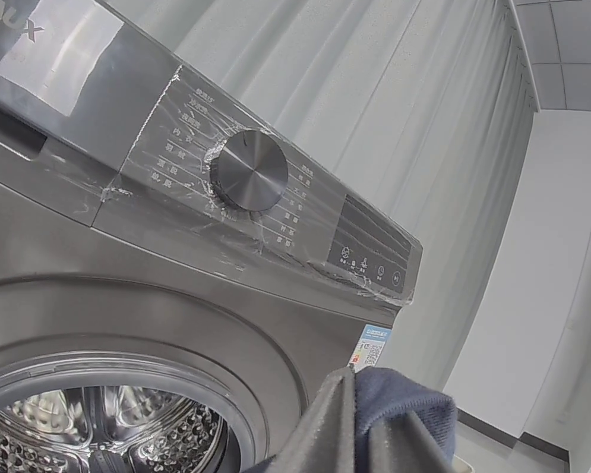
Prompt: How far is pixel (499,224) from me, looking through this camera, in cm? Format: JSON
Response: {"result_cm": 219.3}

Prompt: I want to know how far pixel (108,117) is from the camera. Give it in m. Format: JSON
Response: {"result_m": 0.174}

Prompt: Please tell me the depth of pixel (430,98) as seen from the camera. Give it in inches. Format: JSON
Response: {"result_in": 49.2}

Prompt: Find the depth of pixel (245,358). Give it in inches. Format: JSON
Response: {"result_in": 11.8}

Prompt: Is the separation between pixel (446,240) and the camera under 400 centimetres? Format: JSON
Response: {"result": true}

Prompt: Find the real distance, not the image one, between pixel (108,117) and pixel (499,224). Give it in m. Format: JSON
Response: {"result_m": 2.703}

